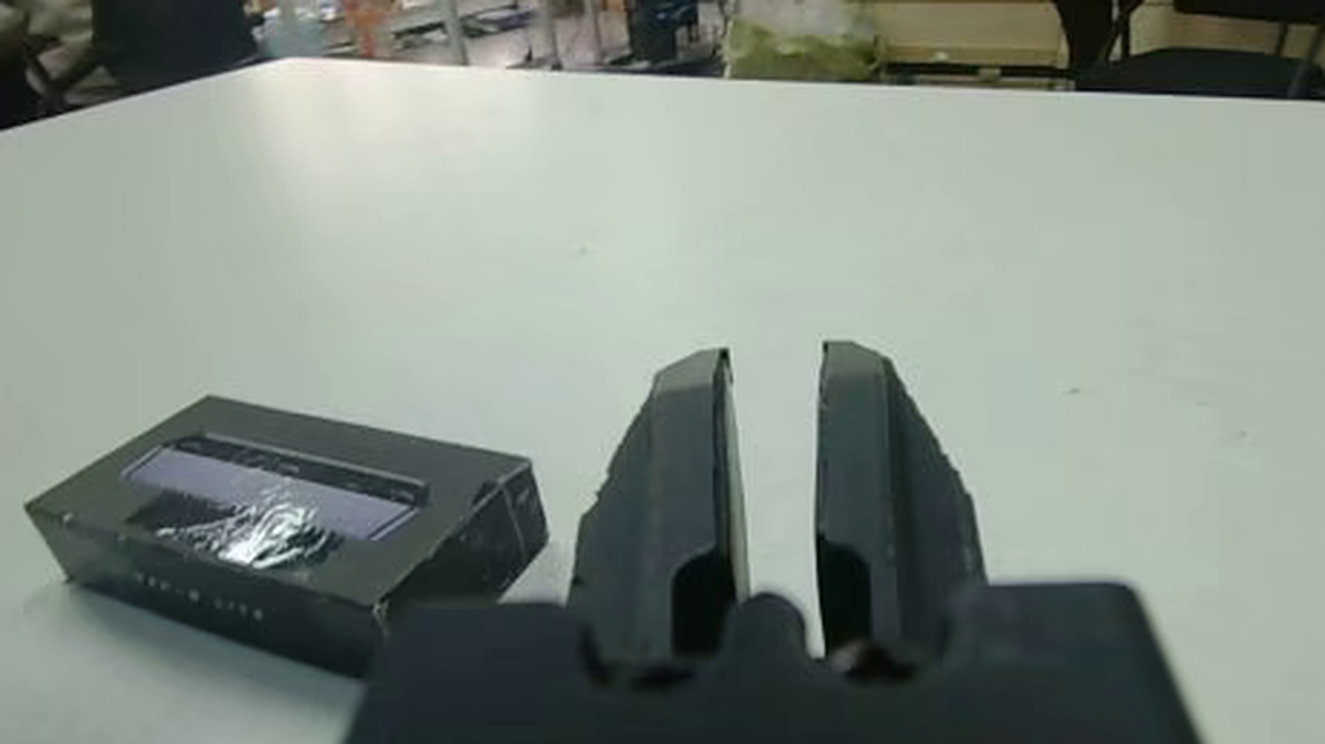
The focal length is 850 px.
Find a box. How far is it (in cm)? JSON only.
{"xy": [277, 529], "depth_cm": 20.0}
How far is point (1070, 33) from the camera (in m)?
2.205
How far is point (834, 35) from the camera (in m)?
2.655
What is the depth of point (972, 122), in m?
0.573
